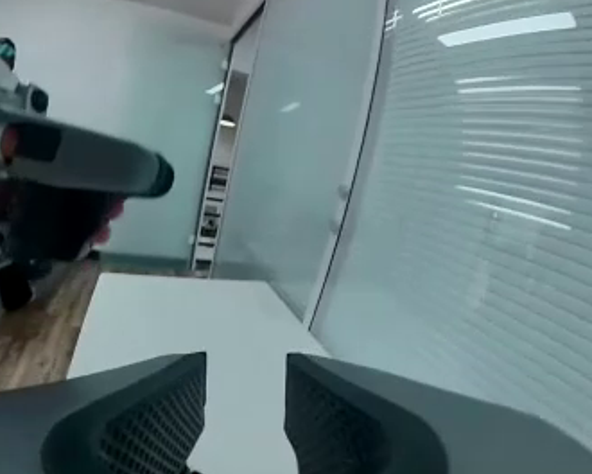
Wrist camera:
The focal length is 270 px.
Q: What's the depth to point [343, 87]?
A: approximately 2.5 ft
Q: How far into the scene is point [257, 47], counting from the camera?
A: approximately 4.9 ft
Q: Does the gap between the lens and point [38, 36] exceed 3 ft? True or false?
A: true
Q: I need to know which of point [208, 184] and point [361, 291] is farther from the camera.
A: point [208, 184]
Q: Give me the range from the camera to point [94, 65].
A: approximately 5.7 ft
Q: Tell me how far it is between point [38, 36] and point [361, 291].
A: approximately 10.6 ft
Q: What depth does the camera see point [239, 410] at?
A: approximately 1.5 ft
Q: So how far is point [257, 47] from point [208, 184]?
A: approximately 4.5 ft
